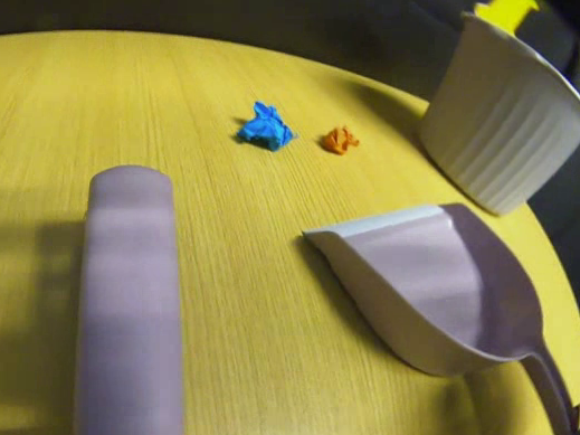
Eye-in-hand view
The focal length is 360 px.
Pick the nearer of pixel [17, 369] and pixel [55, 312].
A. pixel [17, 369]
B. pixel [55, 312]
A
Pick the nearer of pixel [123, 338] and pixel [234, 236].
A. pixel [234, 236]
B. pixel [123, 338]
B
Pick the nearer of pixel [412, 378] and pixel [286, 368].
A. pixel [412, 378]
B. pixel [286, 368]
B
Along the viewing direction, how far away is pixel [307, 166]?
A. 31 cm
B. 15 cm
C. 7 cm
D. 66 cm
A
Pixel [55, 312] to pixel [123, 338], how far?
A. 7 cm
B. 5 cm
A
